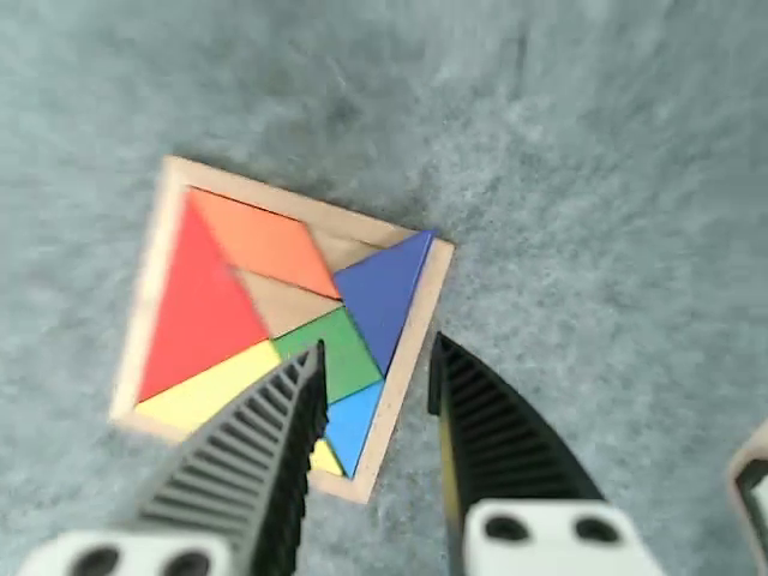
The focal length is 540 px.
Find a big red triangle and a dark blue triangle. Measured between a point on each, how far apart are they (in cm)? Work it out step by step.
Big red triangle: pixel (198, 301), depth ≈ 23.7 cm
Dark blue triangle: pixel (384, 294), depth ≈ 22.7 cm
Offset across the image ≈ 8.0 cm
Depth offset = 23.7 − 22.7 = 1.0 cm
Distance = √(offset across the image² + depth offset²) = √(8.0² + 1.0²) = 8.1 cm
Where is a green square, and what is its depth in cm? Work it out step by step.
Pixel: (342, 348)
Opposite edges: (309, 323), (345, 396)
Span in pixels = √((345 − 309)² + (396 − 323)²) = 81 px
True span ≈ 3.6 cm
Distance from the camera = focal length × true span / span in pixels = 540 × 3.6 / 81 = 24.0 cm
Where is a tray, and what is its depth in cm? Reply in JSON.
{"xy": [151, 289], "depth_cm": 24.0}
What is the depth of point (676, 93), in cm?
20.6
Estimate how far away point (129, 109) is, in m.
0.232
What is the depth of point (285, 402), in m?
0.105
